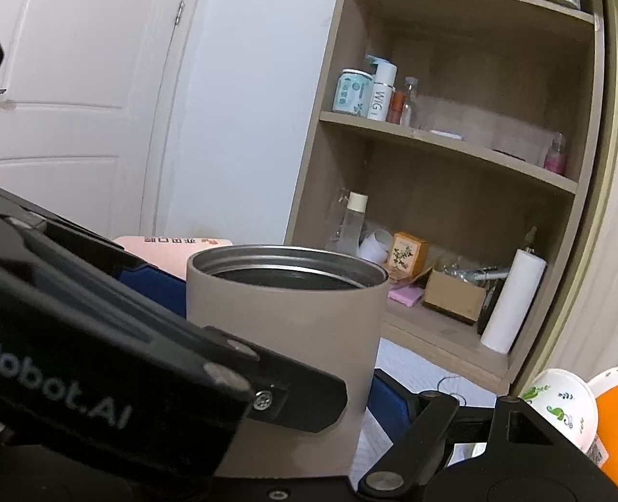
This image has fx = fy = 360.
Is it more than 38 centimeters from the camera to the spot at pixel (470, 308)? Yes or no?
yes
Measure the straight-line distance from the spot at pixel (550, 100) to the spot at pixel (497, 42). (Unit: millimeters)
roughly 166 millimeters
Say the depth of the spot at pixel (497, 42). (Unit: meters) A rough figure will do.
0.60 meters, roughly.
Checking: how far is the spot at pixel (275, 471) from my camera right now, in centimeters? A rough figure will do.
9 centimeters, roughly.
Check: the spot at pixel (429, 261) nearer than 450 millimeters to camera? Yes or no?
no
